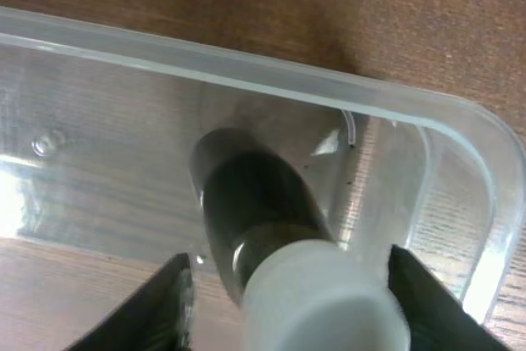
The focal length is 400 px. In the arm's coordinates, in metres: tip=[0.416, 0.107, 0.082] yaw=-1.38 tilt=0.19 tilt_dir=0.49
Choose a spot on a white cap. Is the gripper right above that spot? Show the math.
White cap: at (319, 306)
Spot straight below the gripper: (286, 159)
Offset right in the picture ≈ 0.010 m
Offset up in the picture ≈ 0.012 m, after correcting for the viewing angle (in raw pixels, the point is below the landing spot)
Picture right, in the arm's axes = (cos(yaw), sin(yaw)) = (cos(-1.38), sin(-1.38)) = (0.190, -0.982)
Picture up, in the arm's axes = (-sin(yaw), cos(yaw)) = (0.982, 0.190)
Move = offset right · picture right + offset up · picture up = 0.010 · (0.190, -0.982) + 0.012 · (0.982, 0.190) = (0.014, -0.008) m
New position = tip + move = (0.416, 0.107) + (0.014, -0.008) = (0.430, 0.099) m
Length of the move = √(0.014² + (-0.008)²) = 0.016 m
Lined up (within 0.02 m)? 0.016 < 0.02, so yes
